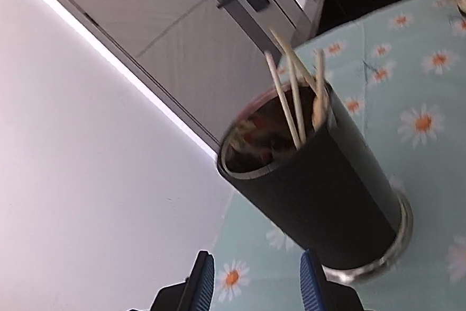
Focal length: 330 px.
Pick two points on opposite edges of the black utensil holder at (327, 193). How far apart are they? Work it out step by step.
True size ~ 9.6 cm
Opposite edges: (279, 227), (363, 138)
Size in the image = sqrt((363 - 279)**2 + (227 - 138)**2) = 122 px
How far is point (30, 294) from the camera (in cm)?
107.1
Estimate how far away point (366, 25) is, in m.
0.600
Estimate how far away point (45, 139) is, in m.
1.243
